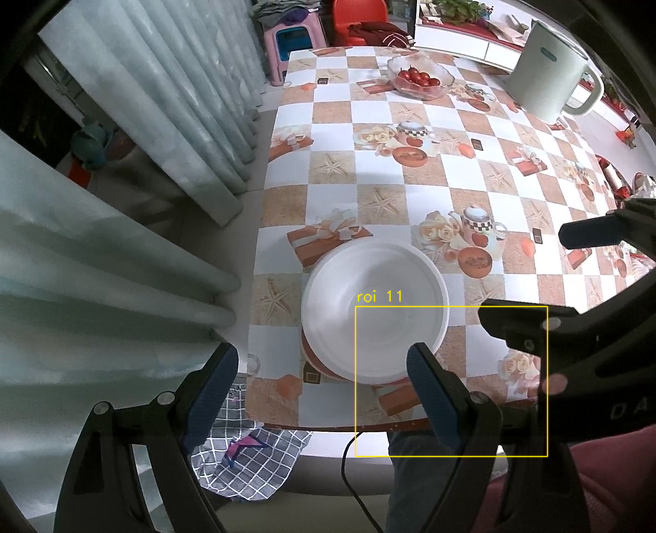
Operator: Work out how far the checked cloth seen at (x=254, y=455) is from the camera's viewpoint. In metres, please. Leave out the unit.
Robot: 0.586
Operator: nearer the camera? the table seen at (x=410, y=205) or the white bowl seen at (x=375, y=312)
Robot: white bowl
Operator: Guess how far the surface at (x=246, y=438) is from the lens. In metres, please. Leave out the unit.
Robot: 0.636
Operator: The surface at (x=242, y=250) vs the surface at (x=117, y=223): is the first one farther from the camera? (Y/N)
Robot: Y
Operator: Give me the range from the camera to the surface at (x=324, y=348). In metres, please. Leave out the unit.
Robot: 0.218
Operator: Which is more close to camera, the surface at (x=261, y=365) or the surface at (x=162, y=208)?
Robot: surface at (x=261, y=365)
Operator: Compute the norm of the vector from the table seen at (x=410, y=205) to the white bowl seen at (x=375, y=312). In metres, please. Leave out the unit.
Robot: 0.149
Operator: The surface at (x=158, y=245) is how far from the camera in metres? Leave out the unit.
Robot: 0.467
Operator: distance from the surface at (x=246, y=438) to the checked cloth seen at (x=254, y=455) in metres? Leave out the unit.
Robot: 0.068
